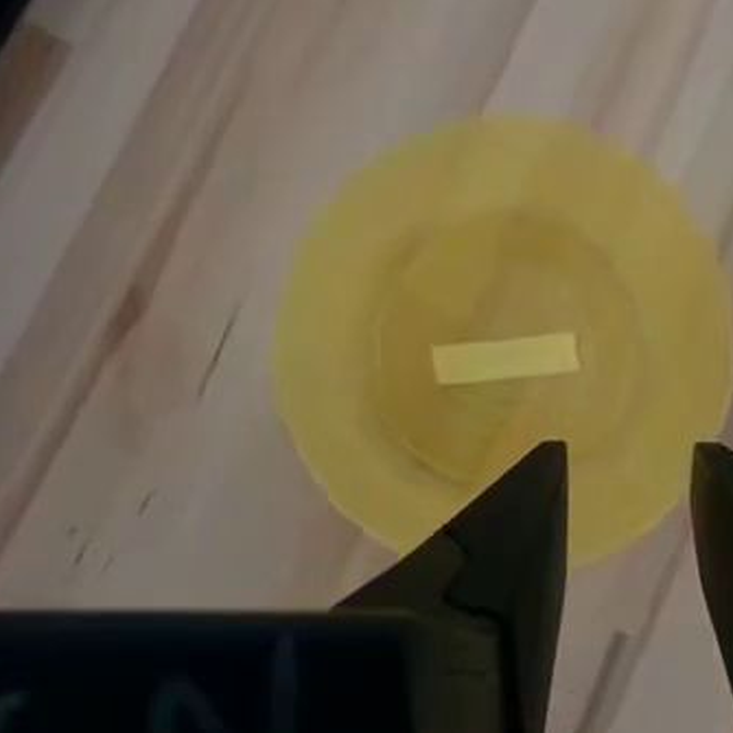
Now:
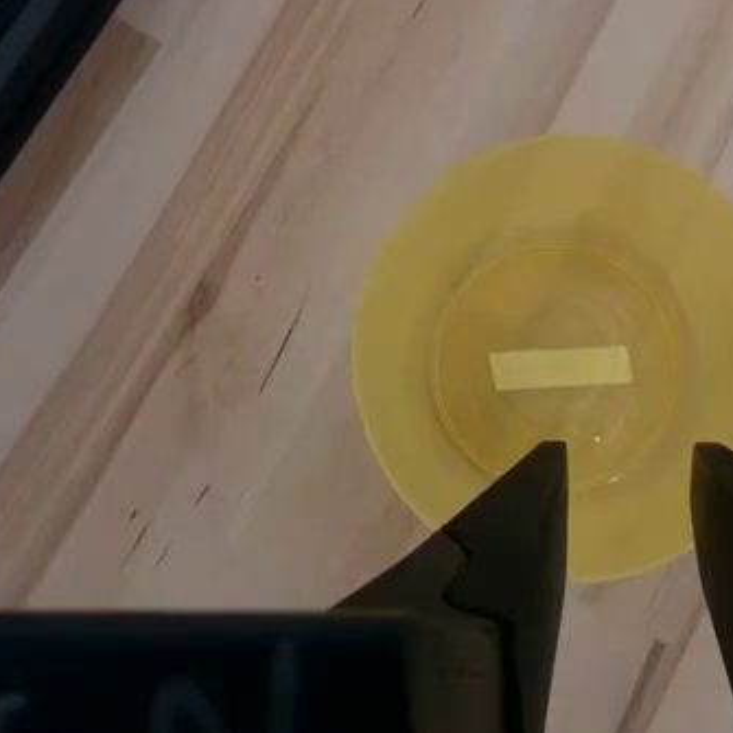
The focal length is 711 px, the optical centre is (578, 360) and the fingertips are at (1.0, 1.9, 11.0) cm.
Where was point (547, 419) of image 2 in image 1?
[494, 413]
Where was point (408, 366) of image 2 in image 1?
[344, 363]
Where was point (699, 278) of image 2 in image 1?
[644, 263]
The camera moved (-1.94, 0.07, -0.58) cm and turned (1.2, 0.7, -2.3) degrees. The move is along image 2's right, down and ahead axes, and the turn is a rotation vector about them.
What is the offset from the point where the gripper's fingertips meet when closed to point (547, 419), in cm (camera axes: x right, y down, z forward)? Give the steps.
Match in image 1: (494, 413)
Lens distortion: small
Without the rotation = (494, 413) rotated by (-1.2, -0.7, 2.3) degrees = (483, 424)
Shift in x = 483 - 547 = -64 px
Pixels from centre = 483 - 578 = -95 px
Depth = (focal length × move right - pixels from centre × move ahead) / shift = (711 × (-1.94) - (-95) × (-0.58)) / (-64) = (-1379.34 - 55.1) / (-64) = -1434.44 / (-64) = 22.4 cm
Right of the camera = (x - centre x) × depth / focal length = (547 - 578) × 22.4 / 711 = -1.0 cm
Down from the camera = (y - centre y) × depth / focal length = (419 - 360) × 22.4 / 711 = 1.9 cm
From the fingertips = (right, down, depth) - fingertips = (-1.0, 1.9, 22.4) - (1.0, 1.9, 11.0) = (-2.0, 0.0, 11.4) cm
Would closing now pinch that exact spot? no
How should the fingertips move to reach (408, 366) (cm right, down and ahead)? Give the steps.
Match in image 1: (344, 363)
Lens distortion: small
Without the rotation = (344, 363) rotated by (-1.2, -0.7, 2.3) degrees = (334, 368)
Shift in x = 334 - 408 = -74 px
Pixels from centre = 334 - 578 = -244 px
Depth = (focal length × move right - pixels from centre × move ahead) / shift = (711 × (-1.94) - (-244) × (-0.58)) / (-74) = (-1379.34 - 141.52) / (-74) = -1520.86 / (-74) = 20.6 cm
Right of the camera = (x - centre x) × depth / focal length = (408 - 578) × 20.6 / 711 = -4.9 cm
Down from the camera = (y - centre y) × depth / focal length = (366 - 360) × 20.6 / 711 = 0.2 cm
From the fingertips = (right, down, depth) - fingertips = (-4.9, 0.2, 20.6) - (1.0, 1.9, 11.0) = (-5.9, -1.7, 9.6) cm
Would closing now pinch that exact spot? no
